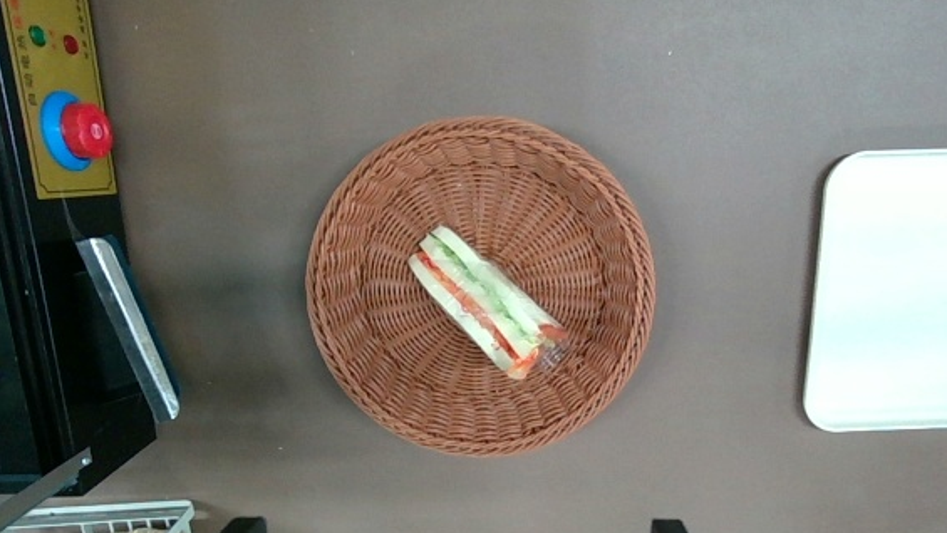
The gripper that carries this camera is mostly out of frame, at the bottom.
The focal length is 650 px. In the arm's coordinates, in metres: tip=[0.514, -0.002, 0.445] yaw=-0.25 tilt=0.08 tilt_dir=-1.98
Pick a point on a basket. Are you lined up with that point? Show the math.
Basket: pixel (389, 388)
Spot straight below the gripper: (499, 273)
Gap right in the image ≈ -0.103 m
Gap up in the image ≈ -0.111 m
Image right, in the arm's axes = (cos(yaw), sin(yaw)) = (cos(-0.25), sin(-0.25)) = (0.969, -0.247)
Image up, in the arm's axes = (-sin(yaw), cos(yaw)) = (0.247, 0.969)
Move = gap right × image right + gap up × image up = -0.103 × (0.969, -0.247) + (-0.111) × (0.247, 0.969) = (-0.127, -0.082) m
Target = tip + move = (0.514, -0.002) + (-0.127, -0.082) = (0.387, -0.084) m
Distance to move = √((-0.127)² + (-0.082)²) = 0.151 m
Lined up (within 0.02 m)? 0.151 ≥ 0.02, so no
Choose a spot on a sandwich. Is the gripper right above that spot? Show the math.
Sandwich: pixel (481, 304)
Spot straight below the gripper: (499, 273)
Gap right in the image ≈ -0.013 m
Gap up in the image ≈ -0.020 m
Image right, in the arm's axes = (cos(yaw), sin(yaw)) = (cos(-0.25), sin(-0.25)) = (0.969, -0.247)
Image up, in the arm's axes = (-sin(yaw), cos(yaw)) = (0.247, 0.969)
Move = gap right × image right + gap up × image up = -0.013 × (0.969, -0.247) + (-0.020) × (0.247, 0.969) = (-0.018, -0.016) m
Target = tip + move = (0.514, -0.002) + (-0.018, -0.016) = (0.496, -0.018) m
Distance to move = √((-0.018)² + (-0.016)²) = 0.024 m
Lined up (within 0.02 m)? 0.024 ≥ 0.02, so no
